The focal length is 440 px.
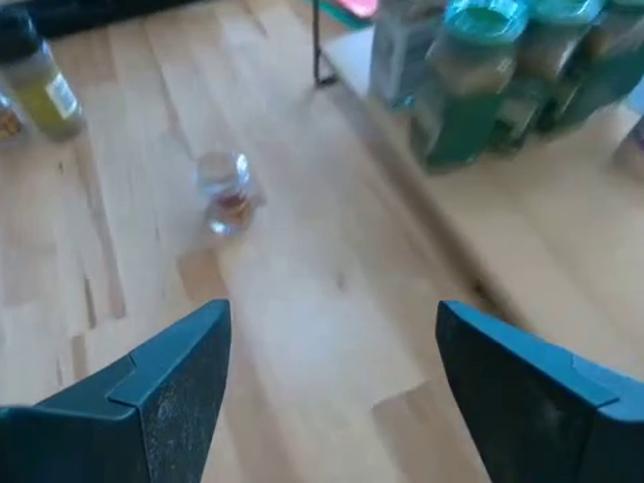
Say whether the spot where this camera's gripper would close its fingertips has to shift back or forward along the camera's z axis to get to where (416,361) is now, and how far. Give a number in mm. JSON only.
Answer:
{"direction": "forward", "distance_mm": 188}

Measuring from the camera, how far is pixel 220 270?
0.333 meters

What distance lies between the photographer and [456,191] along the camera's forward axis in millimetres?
322

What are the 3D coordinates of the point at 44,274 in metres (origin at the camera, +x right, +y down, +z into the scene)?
(-0.218, 0.026, 0.328)

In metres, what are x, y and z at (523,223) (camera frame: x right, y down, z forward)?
(0.137, -0.012, 0.307)

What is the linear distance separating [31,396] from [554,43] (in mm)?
397

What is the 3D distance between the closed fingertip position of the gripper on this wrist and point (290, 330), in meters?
0.205

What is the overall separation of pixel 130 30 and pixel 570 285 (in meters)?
0.530

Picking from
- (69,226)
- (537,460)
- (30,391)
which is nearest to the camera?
(537,460)

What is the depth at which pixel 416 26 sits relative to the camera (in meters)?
0.306

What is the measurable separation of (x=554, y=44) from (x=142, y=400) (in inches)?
11.62

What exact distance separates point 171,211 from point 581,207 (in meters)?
0.313

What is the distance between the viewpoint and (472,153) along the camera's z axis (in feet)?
1.064

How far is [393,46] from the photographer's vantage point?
320mm

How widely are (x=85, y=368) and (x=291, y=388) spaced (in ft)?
0.470

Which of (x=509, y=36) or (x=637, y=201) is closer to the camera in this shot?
(x=509, y=36)

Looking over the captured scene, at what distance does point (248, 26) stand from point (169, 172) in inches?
9.32

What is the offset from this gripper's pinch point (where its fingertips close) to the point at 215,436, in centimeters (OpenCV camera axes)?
(-7.1, 10.3, 15.8)

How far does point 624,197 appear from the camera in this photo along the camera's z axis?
32.1 cm

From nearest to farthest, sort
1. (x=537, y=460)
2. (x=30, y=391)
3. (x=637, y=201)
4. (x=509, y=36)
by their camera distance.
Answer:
(x=537, y=460) → (x=509, y=36) → (x=30, y=391) → (x=637, y=201)

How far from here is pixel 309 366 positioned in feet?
0.965

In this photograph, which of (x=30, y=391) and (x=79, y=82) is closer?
(x=30, y=391)

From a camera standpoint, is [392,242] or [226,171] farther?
[392,242]

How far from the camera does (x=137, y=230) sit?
0.352 meters

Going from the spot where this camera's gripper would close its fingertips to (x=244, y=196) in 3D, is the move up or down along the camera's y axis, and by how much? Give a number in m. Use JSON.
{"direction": "up", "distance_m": 0.054}

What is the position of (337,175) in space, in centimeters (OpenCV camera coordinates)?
(1.3, -5.9, 38.8)

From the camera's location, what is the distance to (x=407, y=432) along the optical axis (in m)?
0.273
